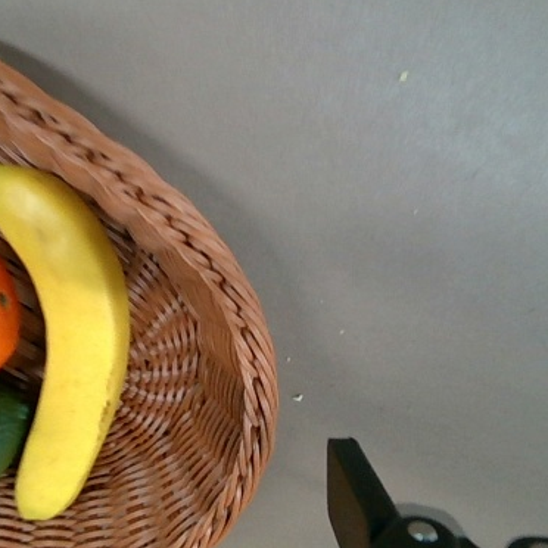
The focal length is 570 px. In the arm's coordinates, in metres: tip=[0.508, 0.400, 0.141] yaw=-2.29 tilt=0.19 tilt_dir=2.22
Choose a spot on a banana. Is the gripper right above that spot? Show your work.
Banana: pixel (69, 330)
Going straight down, the gripper lands at: (182, 292)
Gap right in the image ≈ -0.048 m
Gap up in the image ≈ -0.005 m
Image right, in the arm's axes = (cos(yaw), sin(yaw)) = (cos(-2.29), sin(-2.29)) = (-0.659, -0.752)
Image up, in the arm's axes = (-sin(yaw), cos(yaw)) = (0.752, -0.659)
Move = gap right * image right + gap up * image up = -0.048 * (-0.659, -0.752) + (-0.005) * (0.752, -0.659) = (0.028, 0.039) m
Target = tip + move = (0.508, 0.400) + (0.028, 0.039) = (0.536, 0.439) m
Length of the move = sqrt(0.028^2 + 0.039^2) = 0.048 m
Lined up (within 0.02 m)? 0.048 >= 0.02, so no
